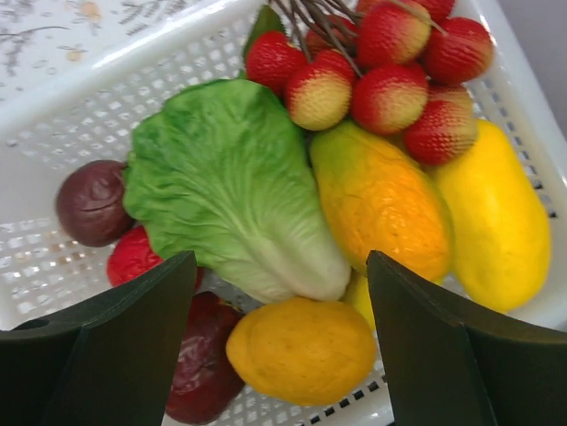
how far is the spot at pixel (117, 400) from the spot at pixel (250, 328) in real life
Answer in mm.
About 143 mm.
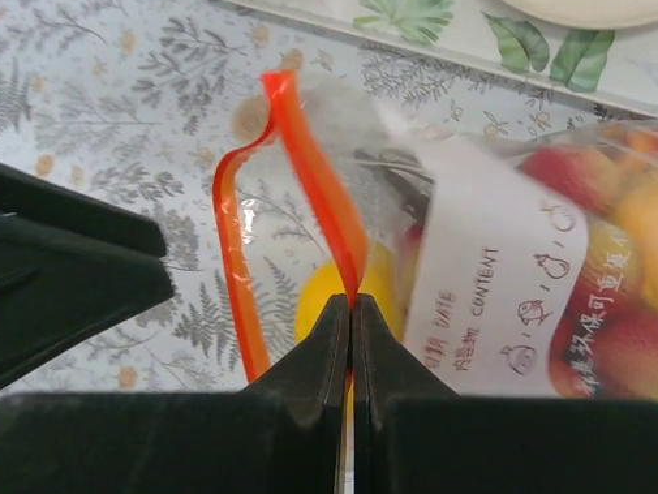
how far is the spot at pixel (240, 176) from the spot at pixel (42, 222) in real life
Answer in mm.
About 256 mm.
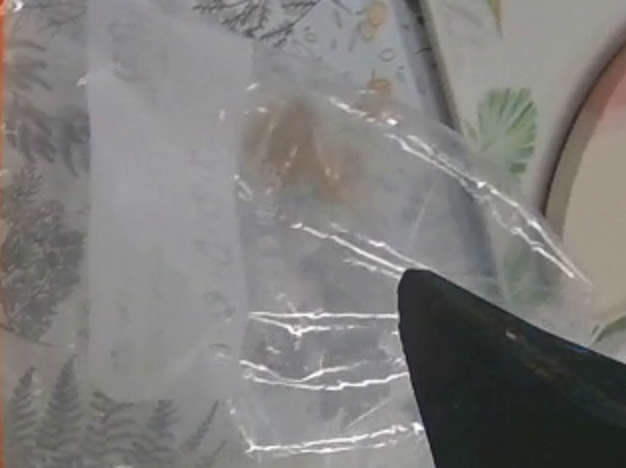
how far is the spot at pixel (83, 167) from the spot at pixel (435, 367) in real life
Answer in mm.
About 181 mm.
